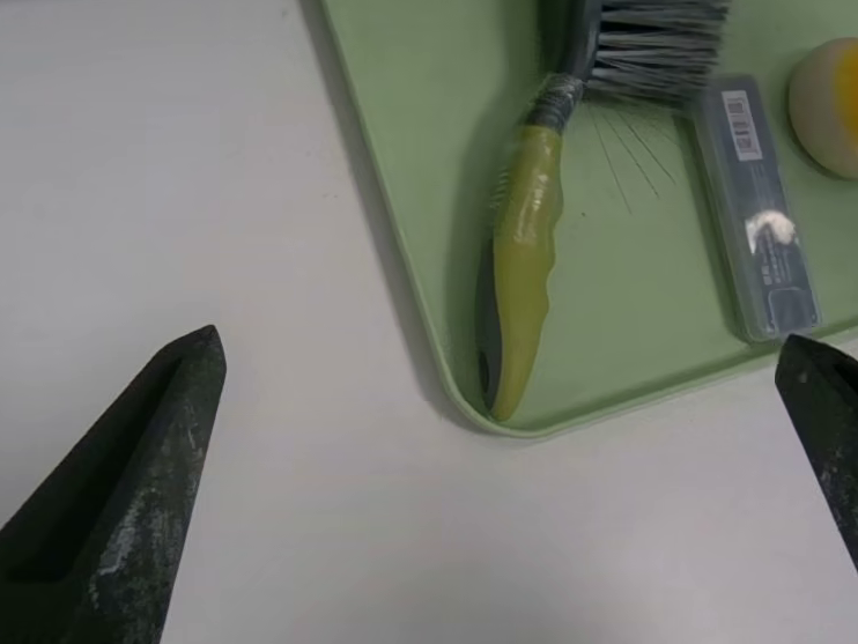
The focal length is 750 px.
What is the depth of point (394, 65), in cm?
32.1
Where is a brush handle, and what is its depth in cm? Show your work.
Location: (531, 195)
Edges: (500, 420), (540, 127)
Apparent size = sqrt((540 - 500)^2 + (420 - 127)^2) = 296 px
Actual size ≈ 11.7 cm
Distance = focal length * actual size / apparent size = 750 * 11.7 / 296 = 29.6 cm
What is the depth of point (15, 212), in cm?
27.6
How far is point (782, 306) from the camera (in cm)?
32.9
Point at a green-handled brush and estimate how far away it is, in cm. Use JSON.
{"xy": [634, 10], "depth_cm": 30.9}
